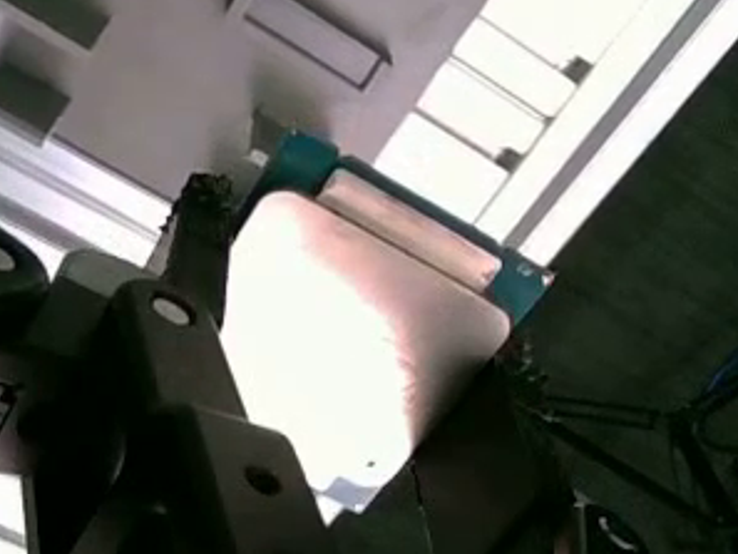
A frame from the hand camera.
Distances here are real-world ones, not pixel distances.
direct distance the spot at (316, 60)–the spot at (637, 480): 1.04m
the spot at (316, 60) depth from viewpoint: 0.35m
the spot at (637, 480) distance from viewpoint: 1.27m
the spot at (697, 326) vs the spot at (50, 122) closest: the spot at (50, 122)
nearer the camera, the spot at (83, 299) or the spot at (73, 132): the spot at (83, 299)
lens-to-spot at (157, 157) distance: 0.37m
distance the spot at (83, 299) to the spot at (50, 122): 0.24m
